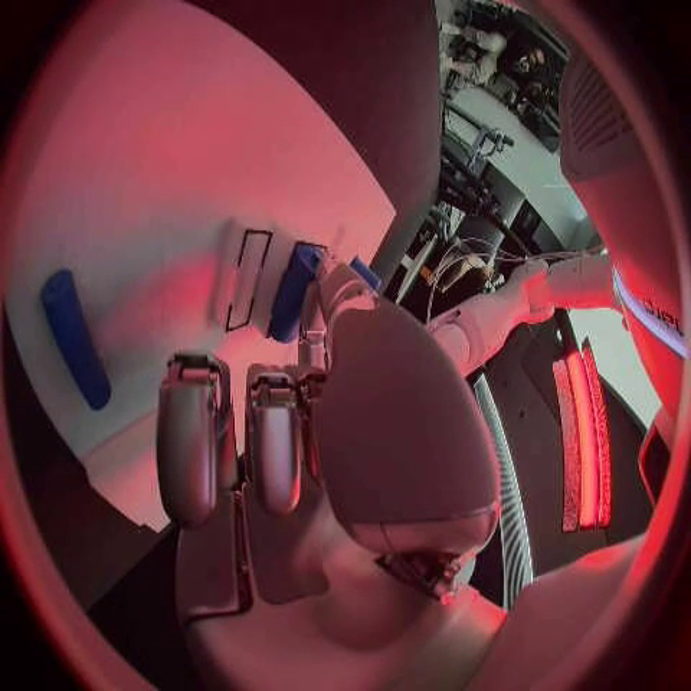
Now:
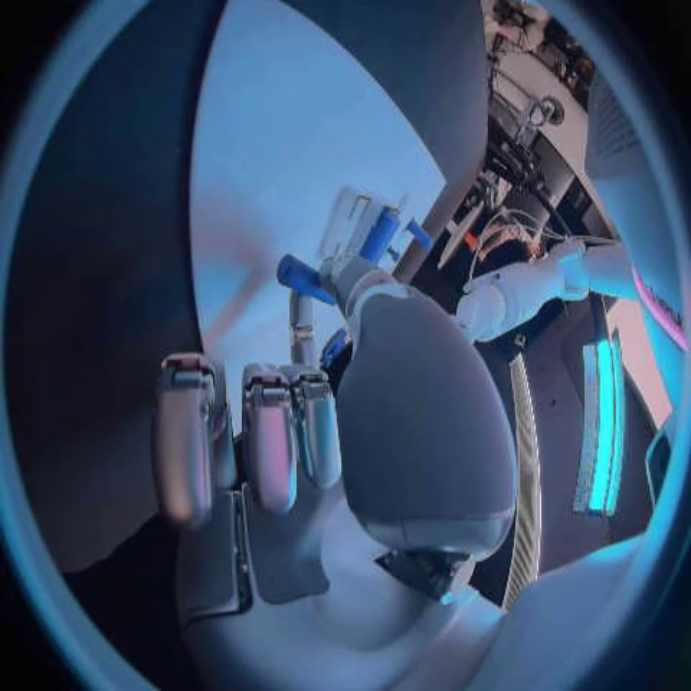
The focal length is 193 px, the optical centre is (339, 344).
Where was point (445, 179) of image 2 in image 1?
[395, 210]
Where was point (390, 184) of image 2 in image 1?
[316, 214]
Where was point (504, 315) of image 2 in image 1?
[469, 354]
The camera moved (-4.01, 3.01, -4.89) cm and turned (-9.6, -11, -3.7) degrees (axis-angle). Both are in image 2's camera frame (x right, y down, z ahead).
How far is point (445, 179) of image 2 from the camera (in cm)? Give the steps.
Match in image 1: (395, 210)
Lens distortion: too large to triangulate
Depth by eye ~ 26.8 cm
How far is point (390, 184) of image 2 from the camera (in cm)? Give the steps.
Match in image 1: (316, 214)
Lens distortion: too large to triangulate
Depth by eye ~ 16.9 cm
